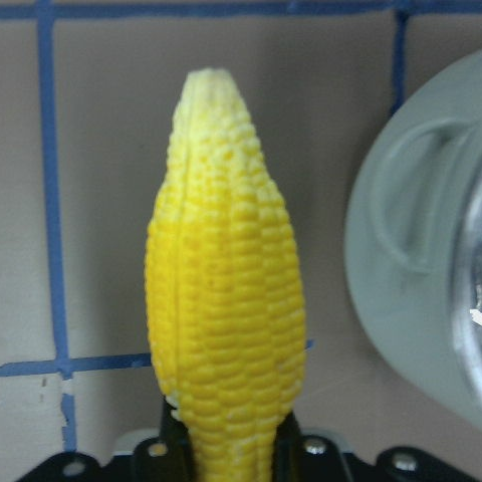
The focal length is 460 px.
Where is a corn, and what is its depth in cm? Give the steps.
Pixel: (224, 290)
Opposite edges: (146, 281), (298, 271)
Size in pixels = sqrt((298 - 146)**2 + (281 - 271)**2) = 152 px
Actual size ~ 4.3 cm
Depth = focal length * actual size / size in pixels = 460 * 4.3 / 152 = 13.0 cm
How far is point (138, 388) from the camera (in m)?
0.365
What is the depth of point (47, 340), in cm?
35.7
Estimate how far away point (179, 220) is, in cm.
12.3
